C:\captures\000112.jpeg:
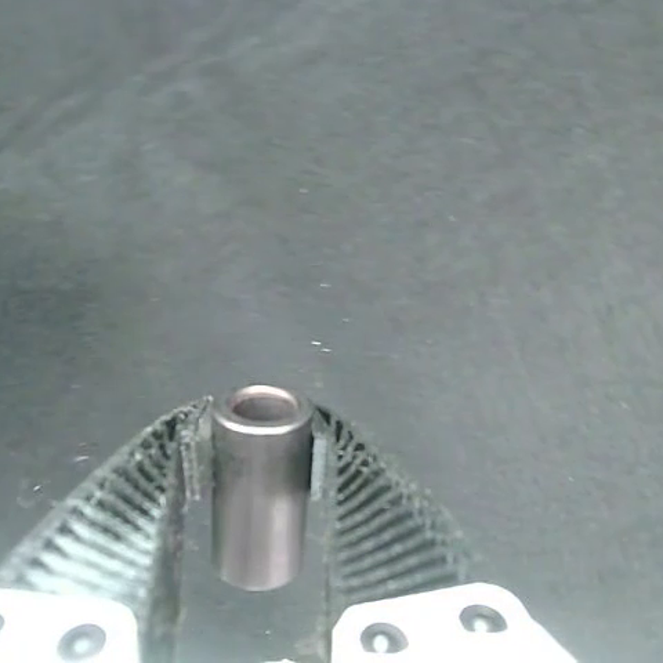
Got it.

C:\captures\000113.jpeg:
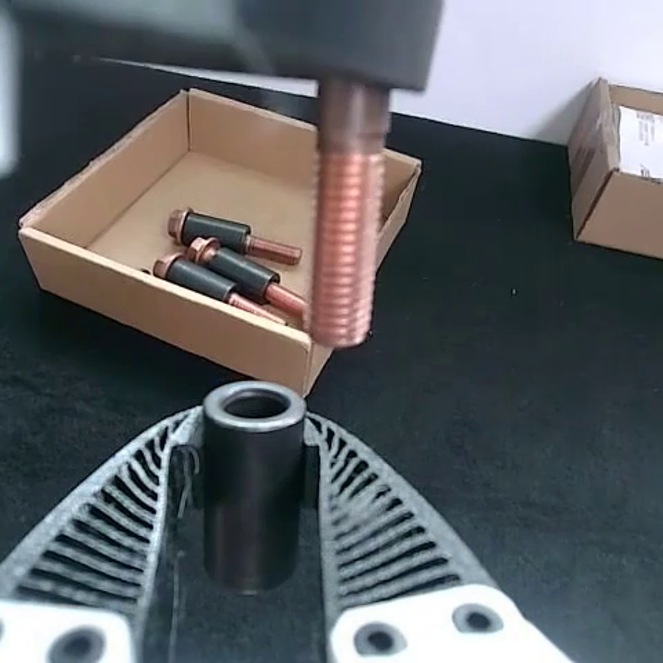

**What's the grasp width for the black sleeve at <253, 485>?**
Maybe 1.9 cm.

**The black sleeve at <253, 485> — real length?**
Approximately 4.1 cm.

